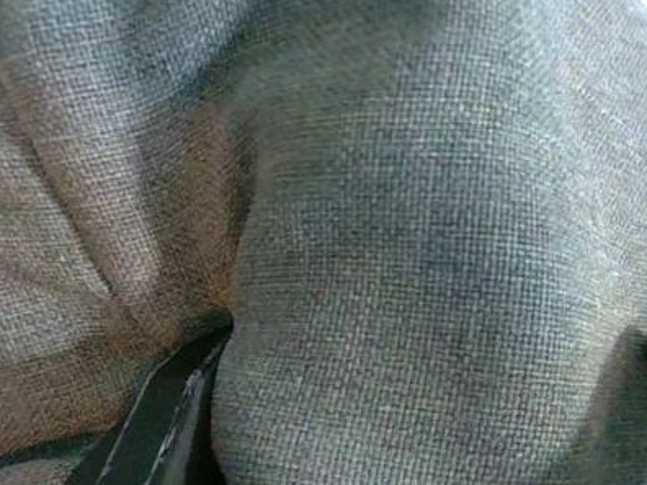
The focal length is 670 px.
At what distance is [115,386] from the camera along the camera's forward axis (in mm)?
98

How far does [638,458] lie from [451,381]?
1.52 inches

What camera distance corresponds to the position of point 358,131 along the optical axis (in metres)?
0.08

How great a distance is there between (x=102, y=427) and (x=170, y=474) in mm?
31

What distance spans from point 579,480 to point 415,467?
0.02m

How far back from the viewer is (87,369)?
98 mm

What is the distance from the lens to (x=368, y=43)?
82 mm

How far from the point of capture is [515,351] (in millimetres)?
77

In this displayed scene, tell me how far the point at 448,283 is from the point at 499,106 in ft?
0.07

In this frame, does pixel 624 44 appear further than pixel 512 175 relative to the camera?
Yes

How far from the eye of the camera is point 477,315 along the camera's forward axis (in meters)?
0.08

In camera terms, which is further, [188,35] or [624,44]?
[624,44]

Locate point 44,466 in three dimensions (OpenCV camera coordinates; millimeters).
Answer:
(-40, 33, 99)

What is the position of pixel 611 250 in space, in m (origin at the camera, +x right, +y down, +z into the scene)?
(0.043, 0.001, 0.095)

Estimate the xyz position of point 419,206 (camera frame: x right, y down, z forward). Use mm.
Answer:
(11, -4, 78)

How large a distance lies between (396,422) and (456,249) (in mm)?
22

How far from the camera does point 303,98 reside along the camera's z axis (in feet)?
0.28

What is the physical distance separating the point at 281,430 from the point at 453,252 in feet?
0.10

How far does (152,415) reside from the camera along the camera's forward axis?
0.252ft

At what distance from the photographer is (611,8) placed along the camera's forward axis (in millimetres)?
117
